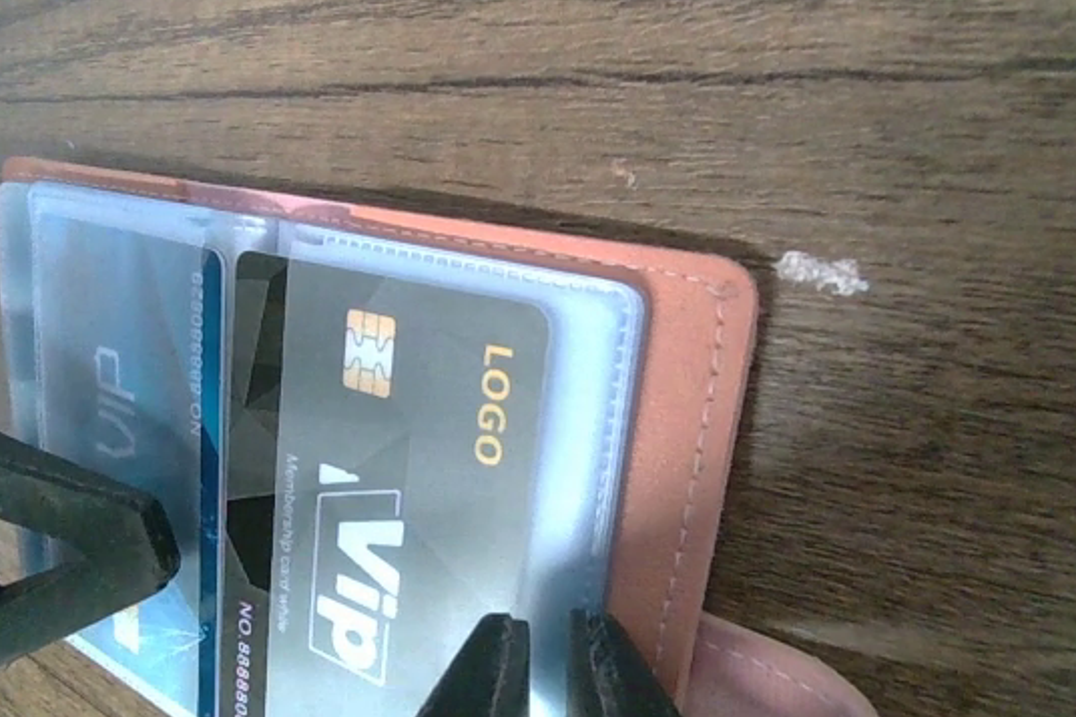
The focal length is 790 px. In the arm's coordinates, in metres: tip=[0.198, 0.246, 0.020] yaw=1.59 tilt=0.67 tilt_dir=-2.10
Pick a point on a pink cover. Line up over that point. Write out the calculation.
Pink cover: pixel (681, 420)
Going straight down, the gripper lands at: (554, 659)
Offset right in the image ≈ 0.015 m
Offset up in the image ≈ 0.031 m
Image right, in the arm's axes = (cos(yaw), sin(yaw)) = (cos(1.59), sin(1.59)) = (-0.019, 1.000)
Image up, in the arm's axes = (-sin(yaw), cos(yaw)) = (-1.000, -0.019)
Move = offset right × image right + offset up × image up = 0.015 × (-0.019, 1.000) + 0.031 × (-1.000, -0.019) = (-0.031, 0.014) m
Goal = tip + move = (0.198, 0.246) + (-0.031, 0.014) = (0.167, 0.260) m
Distance to move = √((-0.031)² + 0.014²) = 0.034 m
Lined up already (within 0.02 m)? 0.034 ≥ 0.02, so no
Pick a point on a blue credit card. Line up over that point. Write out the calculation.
Blue credit card: pixel (119, 420)
Going straight down, the gripper lands at: (554, 659)
Offset right in the image ≈ -0.091 m
Offset up in the image ≈ 0.022 m
Image right, in the arm's axes = (cos(yaw), sin(yaw)) = (cos(1.59), sin(1.59)) = (-0.019, 1.000)
Image up, in the arm's axes = (-sin(yaw), cos(yaw)) = (-1.000, -0.019)
Move = offset right × image right + offset up × image up = -0.091 × (-0.019, 1.000) + 0.022 × (-1.000, -0.019) = (-0.020, -0.091) m
Goal = tip + move = (0.198, 0.246) + (-0.020, -0.091) = (0.178, 0.155) m
Distance to move = √((-0.020)² + (-0.091)²) = 0.093 m
Lined up already (within 0.02 m)? 0.093 ≥ 0.02, so no
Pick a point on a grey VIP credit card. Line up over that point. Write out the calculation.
Grey VIP credit card: pixel (382, 521)
Going straight down, the gripper lands at: (554, 659)
Offset right in the image ≈ -0.027 m
Offset up in the image ≈ 0.014 m
Image right, in the arm's axes = (cos(yaw), sin(yaw)) = (cos(1.59), sin(1.59)) = (-0.019, 1.000)
Image up, in the arm's axes = (-sin(yaw), cos(yaw)) = (-1.000, -0.019)
Move = offset right × image right + offset up × image up = -0.027 × (-0.019, 1.000) + 0.014 × (-1.000, -0.019) = (-0.013, -0.027) m
Goal = tip + move = (0.198, 0.246) + (-0.013, -0.027) = (0.185, 0.219) m
Distance to move = √((-0.013)² + (-0.027)²) = 0.030 m
Lined up already (within 0.02 m)? 0.030 ≥ 0.02, so no
